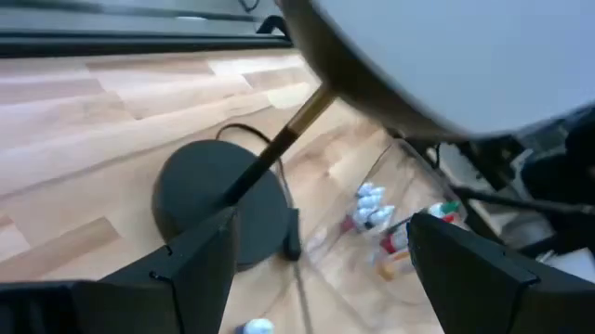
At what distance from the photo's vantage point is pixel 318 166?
1.427 ft

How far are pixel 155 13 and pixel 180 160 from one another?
259mm

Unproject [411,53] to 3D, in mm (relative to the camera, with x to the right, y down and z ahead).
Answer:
(51, -54, 139)

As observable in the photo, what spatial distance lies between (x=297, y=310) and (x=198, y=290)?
0.844 ft

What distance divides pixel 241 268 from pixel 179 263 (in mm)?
233

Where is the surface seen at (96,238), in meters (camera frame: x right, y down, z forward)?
(-0.164, 0.055, 0.240)

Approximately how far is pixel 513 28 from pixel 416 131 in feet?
0.217

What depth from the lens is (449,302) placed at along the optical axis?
0.272 feet

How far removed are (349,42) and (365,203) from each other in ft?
1.078

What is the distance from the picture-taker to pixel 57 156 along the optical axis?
25.6cm

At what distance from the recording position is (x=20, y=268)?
207mm

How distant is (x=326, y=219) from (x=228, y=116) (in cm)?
18.4

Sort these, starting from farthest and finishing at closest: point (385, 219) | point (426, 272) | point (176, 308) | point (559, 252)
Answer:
1. point (559, 252)
2. point (385, 219)
3. point (426, 272)
4. point (176, 308)

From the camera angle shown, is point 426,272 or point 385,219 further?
point 385,219

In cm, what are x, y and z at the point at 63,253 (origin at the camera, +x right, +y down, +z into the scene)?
(-17.8, 6.3, 22.4)

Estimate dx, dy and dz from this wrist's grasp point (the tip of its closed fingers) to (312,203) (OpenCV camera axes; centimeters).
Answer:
(0.6, 2.5, 28.4)

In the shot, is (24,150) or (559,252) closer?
(24,150)

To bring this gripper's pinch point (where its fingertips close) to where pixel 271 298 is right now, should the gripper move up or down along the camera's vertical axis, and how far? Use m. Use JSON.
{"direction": "down", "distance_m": 0.106}

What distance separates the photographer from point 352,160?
49.3cm

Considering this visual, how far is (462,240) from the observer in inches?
3.15

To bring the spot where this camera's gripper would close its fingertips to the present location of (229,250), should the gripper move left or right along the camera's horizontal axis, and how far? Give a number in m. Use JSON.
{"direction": "left", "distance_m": 0.032}

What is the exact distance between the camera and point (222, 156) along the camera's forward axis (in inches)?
12.55

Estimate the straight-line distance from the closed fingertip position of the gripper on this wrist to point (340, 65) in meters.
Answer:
0.084

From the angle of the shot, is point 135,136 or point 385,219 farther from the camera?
point 385,219

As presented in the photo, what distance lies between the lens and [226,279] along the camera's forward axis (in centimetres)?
9.0

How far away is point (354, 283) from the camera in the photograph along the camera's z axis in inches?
14.05

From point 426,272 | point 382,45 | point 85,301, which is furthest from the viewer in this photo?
point 382,45
